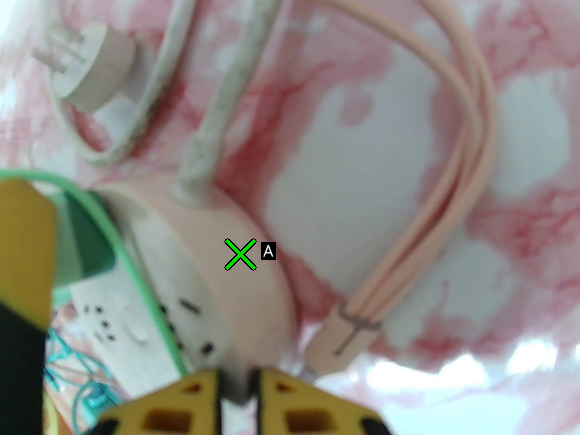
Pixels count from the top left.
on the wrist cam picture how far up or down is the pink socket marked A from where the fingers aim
31 millimeters up.
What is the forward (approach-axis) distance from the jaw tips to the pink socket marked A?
24 millimeters.
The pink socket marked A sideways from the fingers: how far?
2 millimeters left.
